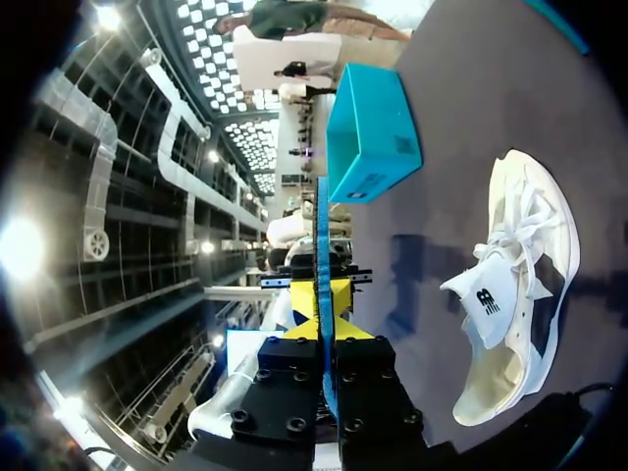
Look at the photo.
Pixel (365, 211) and pixel (174, 326) differ in depth, and the closer of them is pixel (365, 211).
The distance between the lens and pixel (206, 351) is 5.00 metres.
From the viewpoint of this photo, pixel (188, 356) is 4.28 metres away.
The distance between the lens and pixel (205, 392) is 4.16 metres.
Measured point to point, pixel (214, 281) and pixel (188, 356) are 2.86 metres apart.
Seen from the camera, pixel (186, 95) lies at a depth of 3.68 metres.
Pixel (214, 281) appears at a camera distance of 6.39 metres.
Measured point to point, pixel (365, 211) and pixel (174, 326) are 5.79 metres apart.
